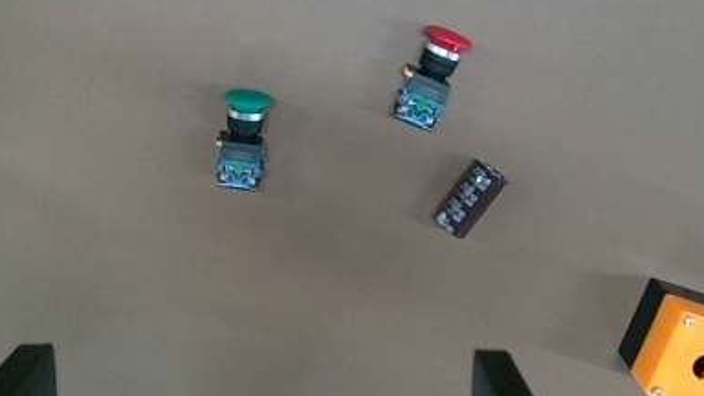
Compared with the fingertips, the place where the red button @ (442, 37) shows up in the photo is higher.
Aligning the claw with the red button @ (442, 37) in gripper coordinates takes 11.1 cm right and 7.0 cm up.
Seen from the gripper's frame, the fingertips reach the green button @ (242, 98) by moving 4.6 cm left, 2.1 cm up and 41.6 cm forward.
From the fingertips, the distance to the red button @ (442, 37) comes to 41.8 cm.
